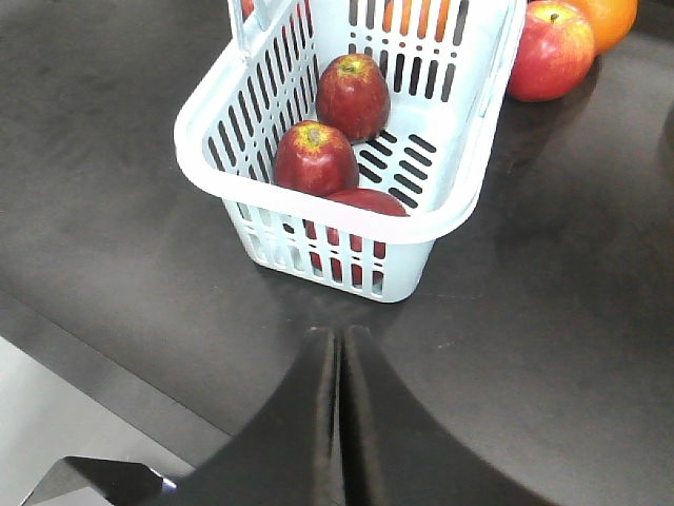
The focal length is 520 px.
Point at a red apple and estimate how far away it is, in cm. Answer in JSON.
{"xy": [352, 97], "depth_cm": 47.1}
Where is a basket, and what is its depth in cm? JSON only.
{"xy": [429, 155], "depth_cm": 51.6}
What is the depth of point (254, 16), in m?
0.40
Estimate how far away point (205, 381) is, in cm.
40.3
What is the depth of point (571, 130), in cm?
53.5
